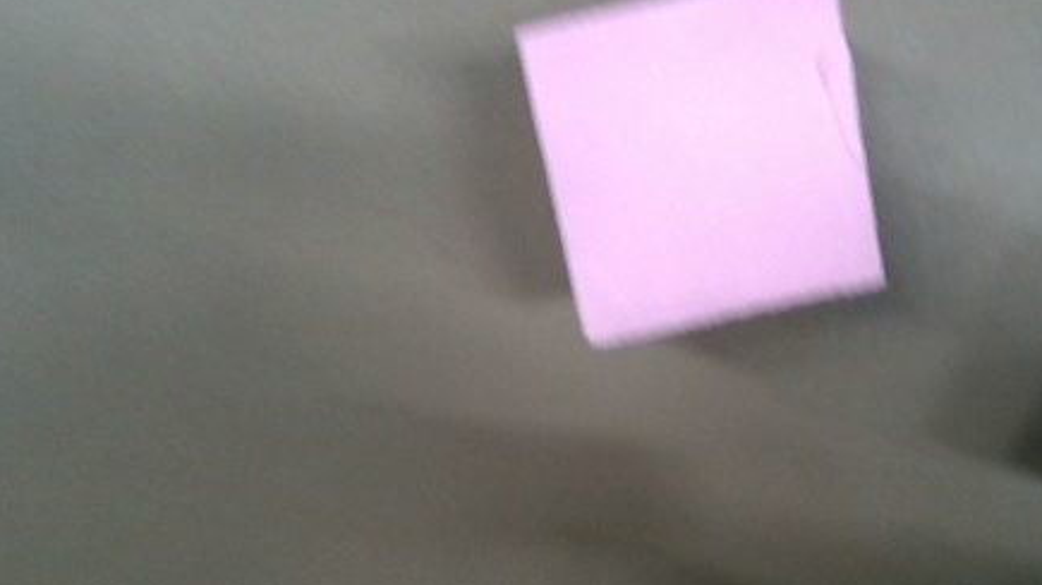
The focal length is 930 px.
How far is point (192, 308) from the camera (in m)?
0.246
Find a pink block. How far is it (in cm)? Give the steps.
Pixel: (695, 111)
Edges: (551, 186), (858, 120)
Size in the image = √((858 − 551)² + (186 − 120)²) = 314 px
Physical size ≈ 6.0 cm
Depth = focal length × physical size / size in the image = 930 × 6.0 / 314 = 17.8 cm
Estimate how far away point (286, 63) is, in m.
0.234
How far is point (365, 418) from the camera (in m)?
0.250
